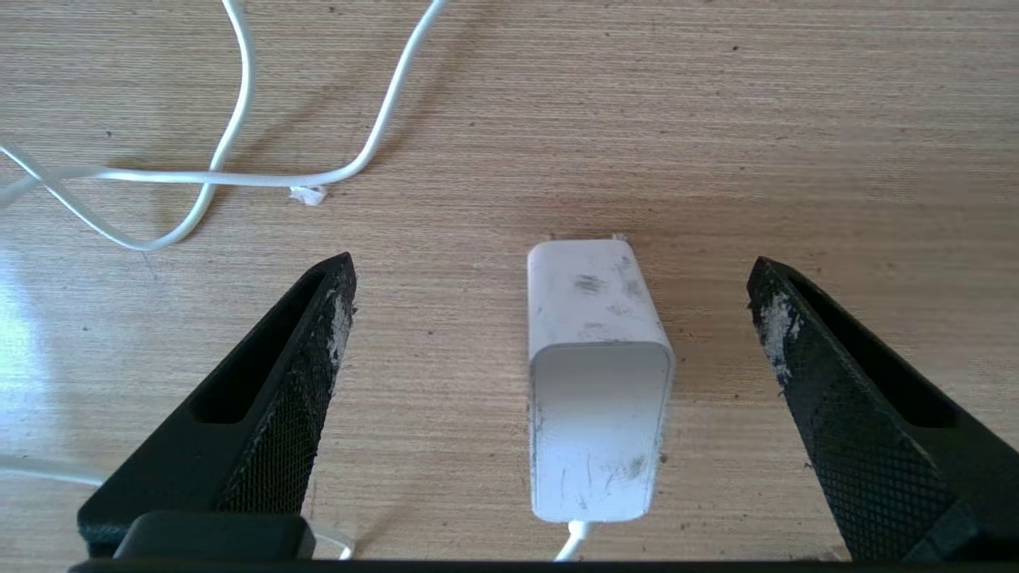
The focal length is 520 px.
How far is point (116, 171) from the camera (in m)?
0.143
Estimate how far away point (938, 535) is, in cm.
6.3
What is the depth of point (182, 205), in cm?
14.7
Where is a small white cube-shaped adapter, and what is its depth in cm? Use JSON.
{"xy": [603, 359], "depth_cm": 10.2}
